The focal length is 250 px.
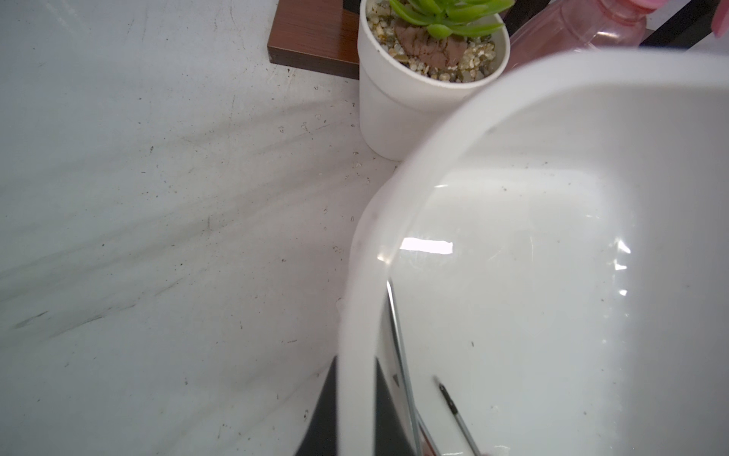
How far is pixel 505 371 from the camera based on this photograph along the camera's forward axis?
4.81 inches

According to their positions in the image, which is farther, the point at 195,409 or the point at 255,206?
the point at 255,206

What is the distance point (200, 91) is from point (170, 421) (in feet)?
0.754

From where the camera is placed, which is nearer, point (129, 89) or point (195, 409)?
point (195, 409)

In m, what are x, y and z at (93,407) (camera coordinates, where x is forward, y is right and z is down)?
(0.143, -0.150, 0.096)

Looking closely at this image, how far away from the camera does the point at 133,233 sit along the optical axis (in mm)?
176

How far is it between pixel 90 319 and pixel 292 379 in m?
0.128

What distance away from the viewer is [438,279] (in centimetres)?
11.6

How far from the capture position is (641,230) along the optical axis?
11.1 cm

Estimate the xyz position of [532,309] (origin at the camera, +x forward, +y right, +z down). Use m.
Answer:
(0.120, 0.081, 0.037)

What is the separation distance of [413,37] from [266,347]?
202mm

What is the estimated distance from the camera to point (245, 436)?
14.8cm

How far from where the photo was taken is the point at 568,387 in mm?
125

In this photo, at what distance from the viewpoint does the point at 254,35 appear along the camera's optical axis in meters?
0.252

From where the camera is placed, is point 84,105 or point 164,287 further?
point 84,105

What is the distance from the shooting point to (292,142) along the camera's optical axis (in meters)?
0.217

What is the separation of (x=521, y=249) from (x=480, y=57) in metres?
0.119
